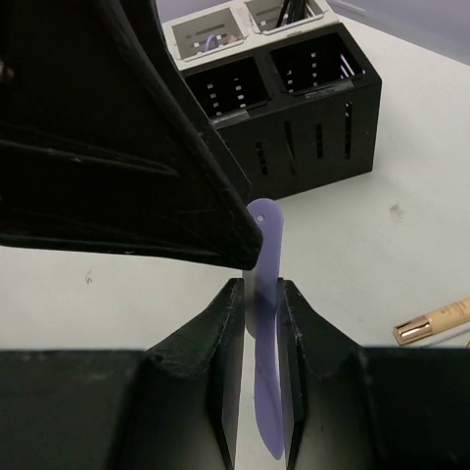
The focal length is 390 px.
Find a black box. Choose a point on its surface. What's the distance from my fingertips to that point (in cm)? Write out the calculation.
Where the fingertips would meet: at (260, 287), depth: about 14.9 cm
Black box: at (290, 103), depth: about 35.2 cm
Forward = object depth - fingertip depth = 35.2 - 14.9 = 20.3 cm
Right of the fingertips: about 2.8 cm
Down from the fingertips: about -14.0 cm
Straight-line distance = sqrt(forward^2 + right^2 + down^2) = sqrt(20.3^2 + 2.8^2 + (-14.0)^2) = 24.8 cm
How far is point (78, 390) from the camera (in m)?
0.032
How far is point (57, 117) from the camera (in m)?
0.094
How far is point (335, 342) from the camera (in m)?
0.083
